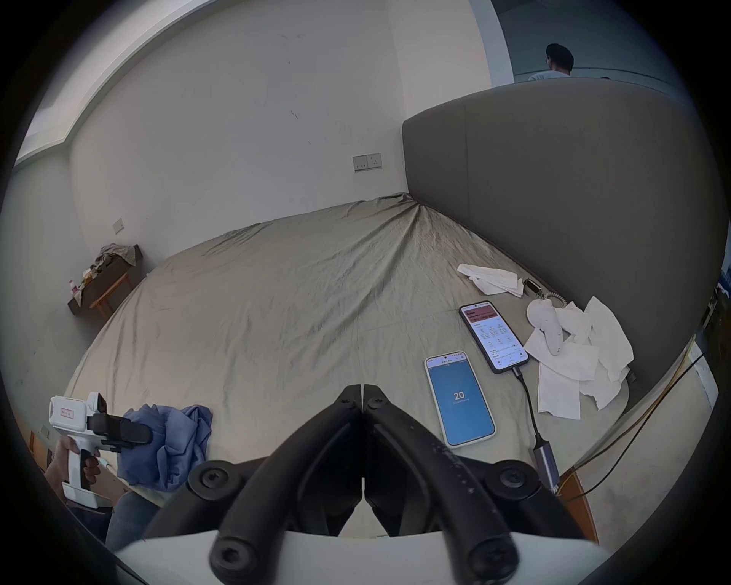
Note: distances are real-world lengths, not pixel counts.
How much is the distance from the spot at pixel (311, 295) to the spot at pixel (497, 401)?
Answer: 45.7 centimetres.
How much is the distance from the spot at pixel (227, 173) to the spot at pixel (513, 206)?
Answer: 152.9 centimetres.
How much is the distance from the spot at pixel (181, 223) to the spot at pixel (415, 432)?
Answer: 185.9 centimetres.
